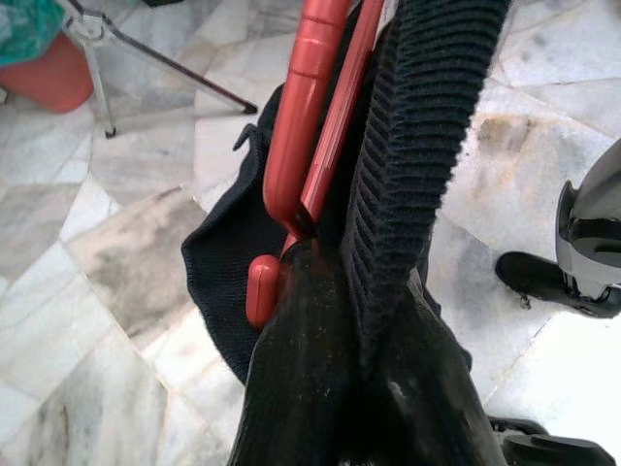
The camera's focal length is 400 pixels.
what is distance between pixel 57,22 and pixel 568,261
Measure in cm. Reply in plain English. From pixel 57,22 to pixel 568,261 it is 112.4 cm.
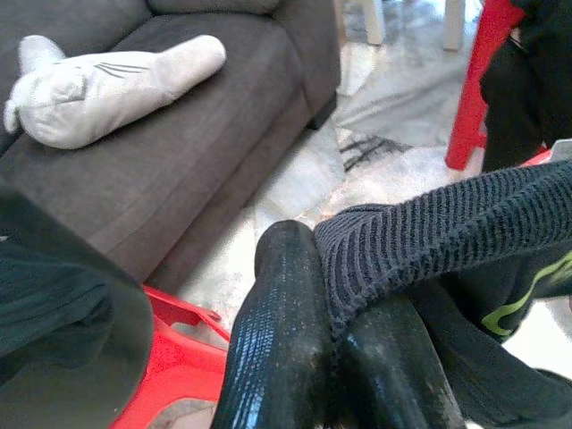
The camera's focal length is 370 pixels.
what is distance between the ribbed fabric at 428,223 and pixel 166,112
Measure in cm. Reply in plain English. From the ribbed fabric at 428,223 to pixel 166,112 it is 74.3 cm.
